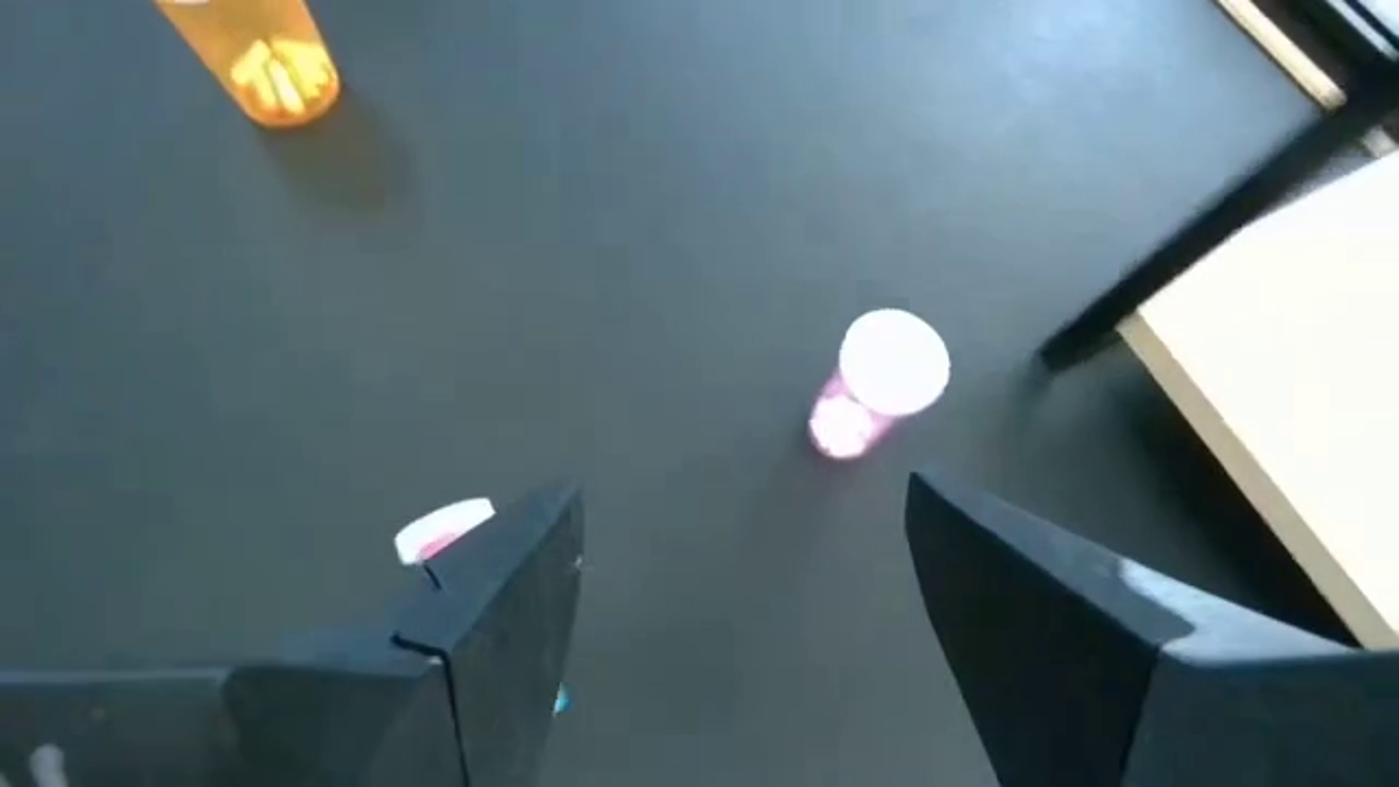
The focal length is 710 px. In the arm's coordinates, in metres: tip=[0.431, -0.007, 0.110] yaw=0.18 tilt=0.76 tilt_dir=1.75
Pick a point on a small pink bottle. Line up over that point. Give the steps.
Small pink bottle: at (886, 383)
Where the gripper would land: (728, 601)
Error right in the image ≈ 0.038 m
Error up in the image ≈ 0.046 m
Image right, in the arm's axes = (cos(yaw), sin(yaw)) = (cos(0.18), sin(0.18)) = (0.984, 0.179)
Image up, in the arm's axes = (-sin(yaw), cos(yaw)) = (-0.179, 0.984)
Move = error right × image right + error up × image up = 0.038 × (0.984, 0.179) + 0.046 × (-0.179, 0.984) = (0.029, 0.052) m
Target = tip + move = (0.431, -0.007) + (0.029, 0.052) = (0.460, 0.045) m
Length of the move = √(0.029² + 0.052²) = 0.060 m
Lined up to begin with (within 0.02 m)? 0.060 ≥ 0.02, so no
